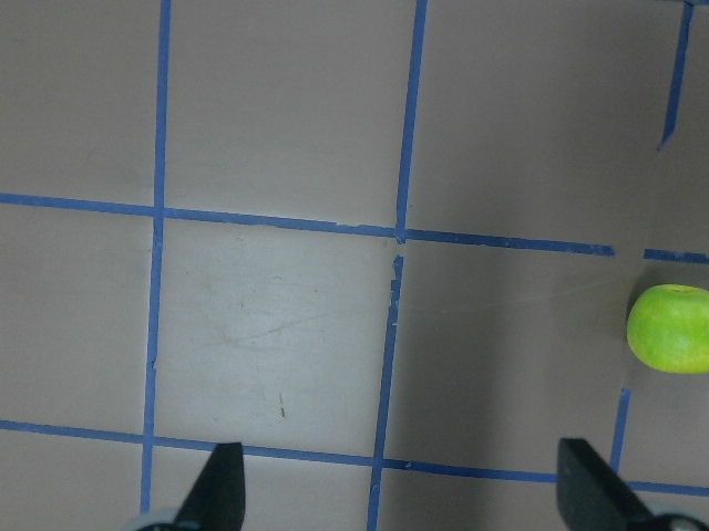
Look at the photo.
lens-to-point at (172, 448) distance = 21.1in
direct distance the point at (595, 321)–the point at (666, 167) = 6.3in
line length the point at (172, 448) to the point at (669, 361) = 19.1in
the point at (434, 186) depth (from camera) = 19.5in
